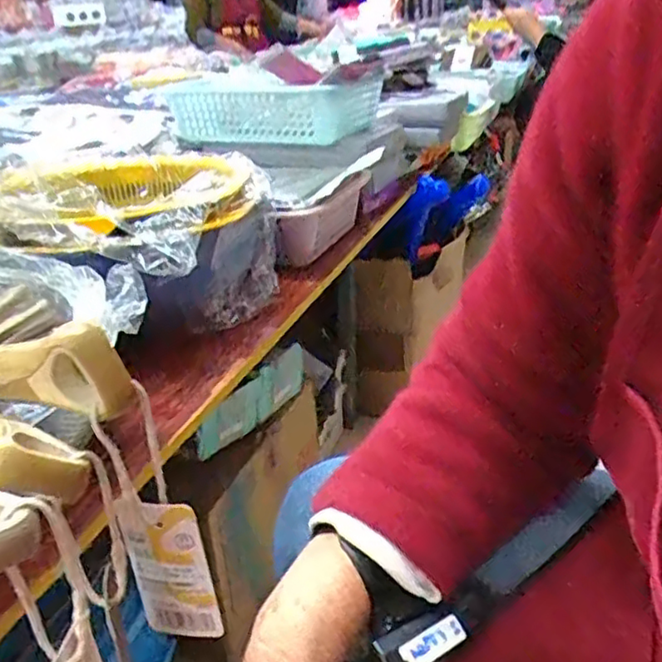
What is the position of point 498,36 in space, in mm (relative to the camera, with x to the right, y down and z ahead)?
(596, -1048, 2306)

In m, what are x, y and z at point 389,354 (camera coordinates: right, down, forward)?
(0.109, 0.044, 1.211)

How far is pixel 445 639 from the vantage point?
326mm

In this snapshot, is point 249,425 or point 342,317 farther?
point 342,317

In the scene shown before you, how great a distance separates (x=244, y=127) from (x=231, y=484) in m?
0.47

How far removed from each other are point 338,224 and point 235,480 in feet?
1.14

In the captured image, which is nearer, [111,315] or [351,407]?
[111,315]

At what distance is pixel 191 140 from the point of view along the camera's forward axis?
0.94 m

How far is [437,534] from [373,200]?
2.090 feet

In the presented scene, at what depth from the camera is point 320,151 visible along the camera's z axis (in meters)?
0.86

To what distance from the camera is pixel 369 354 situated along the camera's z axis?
3.868 ft

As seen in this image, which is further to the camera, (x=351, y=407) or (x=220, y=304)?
(x=351, y=407)

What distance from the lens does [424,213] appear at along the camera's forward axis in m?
1.20

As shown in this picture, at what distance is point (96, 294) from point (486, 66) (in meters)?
1.64

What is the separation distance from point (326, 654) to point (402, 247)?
0.92m

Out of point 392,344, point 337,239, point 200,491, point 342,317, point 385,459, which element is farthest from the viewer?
point 392,344

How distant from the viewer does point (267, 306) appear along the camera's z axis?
2.224 feet

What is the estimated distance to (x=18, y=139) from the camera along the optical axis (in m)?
0.93

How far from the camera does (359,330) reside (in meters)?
1.14

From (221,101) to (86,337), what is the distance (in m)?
0.76

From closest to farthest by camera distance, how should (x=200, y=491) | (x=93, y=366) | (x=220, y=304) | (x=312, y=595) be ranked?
(x=93, y=366) < (x=312, y=595) < (x=220, y=304) < (x=200, y=491)

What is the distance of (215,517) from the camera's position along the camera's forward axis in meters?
0.79

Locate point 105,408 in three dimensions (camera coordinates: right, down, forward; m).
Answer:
(-0.075, 0.026, 0.216)
